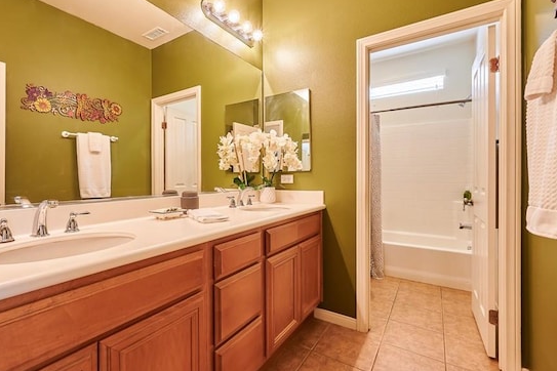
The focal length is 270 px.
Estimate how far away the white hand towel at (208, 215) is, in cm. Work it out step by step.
Endpoints: (188, 217), (228, 215)
Physical size ≈ 19.4 cm
Size in the image = sqrt((228 - 188)^2 + (217 - 215)^2) = 40 px
Depth = focal length * physical size / size in the image = 270 * 19.4 / 40 = 130.9 cm
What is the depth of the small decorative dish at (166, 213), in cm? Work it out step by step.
Endpoints: (152, 215), (187, 211)
Physical size ≈ 18.0 cm
Size in the image = sqrt((187 - 152)^2 + (215 - 211)^2) = 35 px
Depth = focal length * physical size / size in the image = 270 * 18.0 / 35 = 138.9 cm
